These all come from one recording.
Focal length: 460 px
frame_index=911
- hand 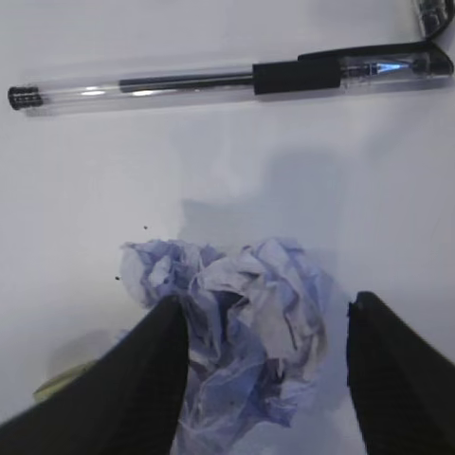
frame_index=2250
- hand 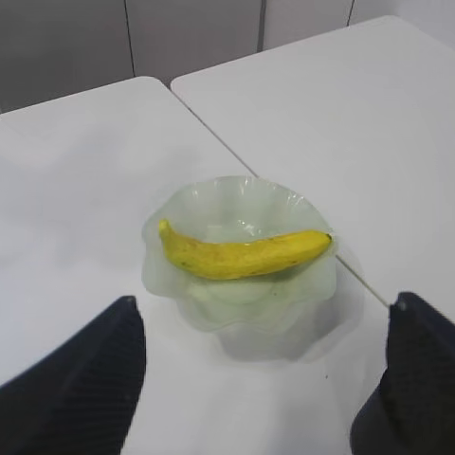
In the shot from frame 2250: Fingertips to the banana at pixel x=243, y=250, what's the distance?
0.373 metres
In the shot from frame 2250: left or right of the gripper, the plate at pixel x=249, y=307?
left
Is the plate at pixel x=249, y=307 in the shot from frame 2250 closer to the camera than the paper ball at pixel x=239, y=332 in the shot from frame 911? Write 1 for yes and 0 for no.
0
